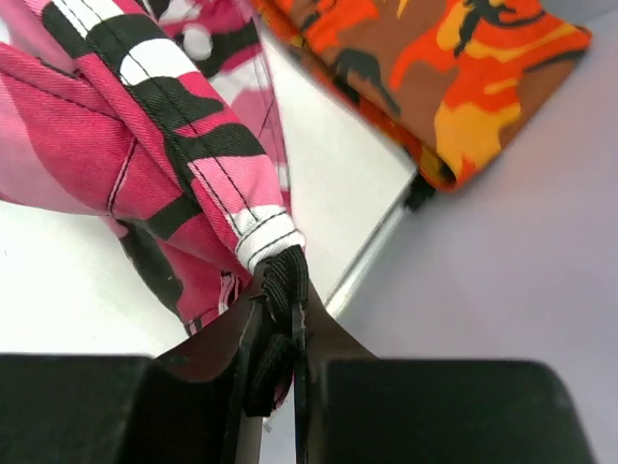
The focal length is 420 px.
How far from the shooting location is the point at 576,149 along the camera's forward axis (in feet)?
1.059

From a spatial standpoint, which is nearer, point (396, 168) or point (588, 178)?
point (588, 178)

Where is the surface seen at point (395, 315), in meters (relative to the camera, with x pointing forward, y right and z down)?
(0.373, 0.076, 0.074)

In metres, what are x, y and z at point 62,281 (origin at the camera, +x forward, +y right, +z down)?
(0.331, -0.200, 0.041)

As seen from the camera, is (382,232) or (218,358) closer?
(218,358)

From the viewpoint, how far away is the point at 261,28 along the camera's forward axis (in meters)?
0.371

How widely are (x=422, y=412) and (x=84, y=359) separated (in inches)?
1.04

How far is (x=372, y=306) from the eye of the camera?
1.333ft

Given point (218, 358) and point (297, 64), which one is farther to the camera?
point (297, 64)

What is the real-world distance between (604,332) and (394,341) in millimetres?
161

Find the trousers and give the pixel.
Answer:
(226, 189)

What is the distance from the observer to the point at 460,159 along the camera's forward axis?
1.228 ft

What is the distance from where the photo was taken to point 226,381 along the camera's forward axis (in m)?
0.068

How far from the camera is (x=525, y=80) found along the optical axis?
15.84 inches

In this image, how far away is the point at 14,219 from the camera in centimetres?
31.8

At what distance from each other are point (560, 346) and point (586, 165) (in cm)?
14.5

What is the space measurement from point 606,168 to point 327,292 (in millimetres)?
242

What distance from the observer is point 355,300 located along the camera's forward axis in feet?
1.425
